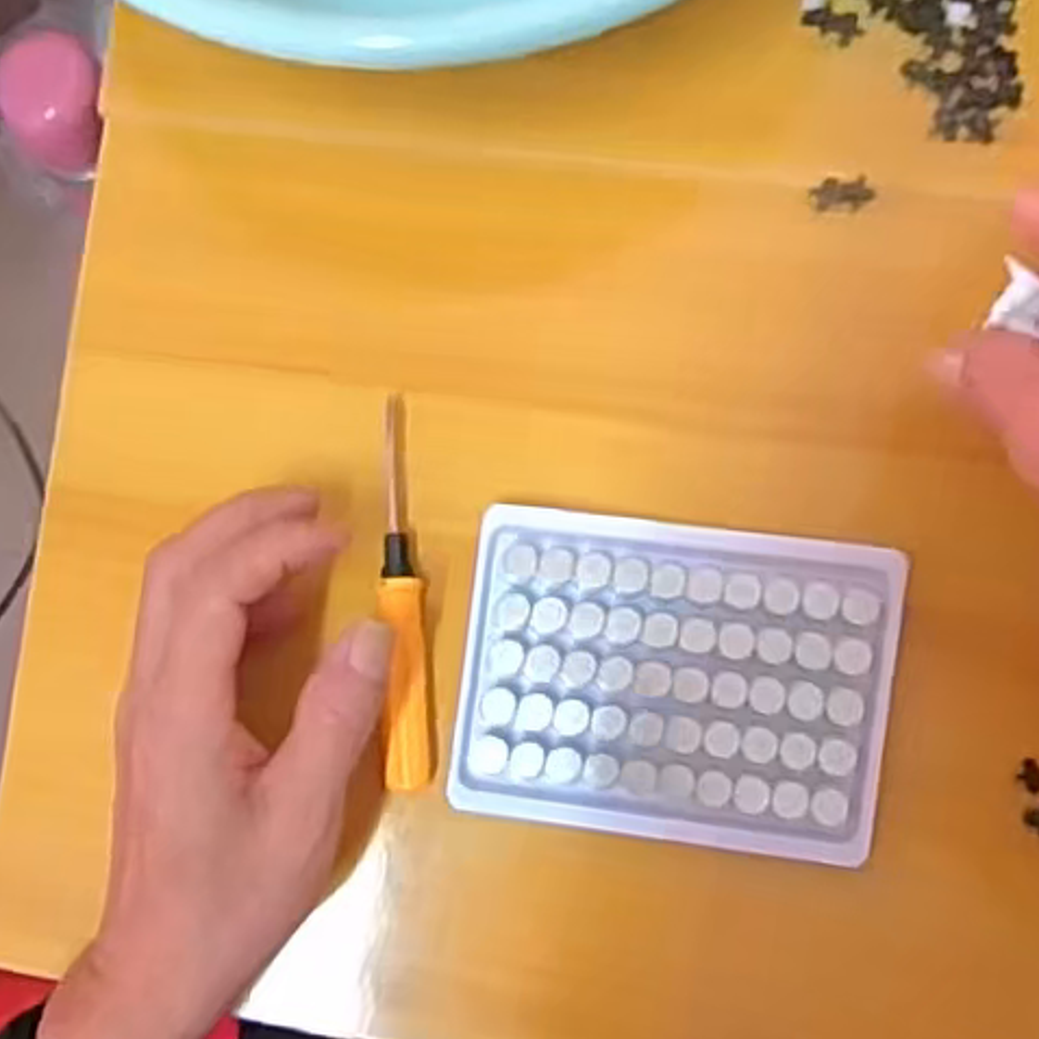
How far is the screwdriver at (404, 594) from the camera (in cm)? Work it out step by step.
Opposite edges: (394, 396), (412, 792)
Physical span across the line of sight ≈ 12.9 cm
Span in pixels = √((412 − 394)² + (792 − 396)²) = 396 px
Focal length ≈ 1270 px
Depth = focal length × physical span ÷ span in pixels = 1270 × 12.9 ÷ 396 = 41.4 cm
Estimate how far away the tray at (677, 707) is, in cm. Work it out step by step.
Opposite edges: (464, 652), (890, 710)
Physical span across the line of sight ≈ 13.9 cm
Span in pixels = √((890 − 464)² + (710 − 652)²) = 430 px
Depth = focal length × physical span ÷ span in pixels = 1270 × 13.9 ÷ 430 = 41.1 cm
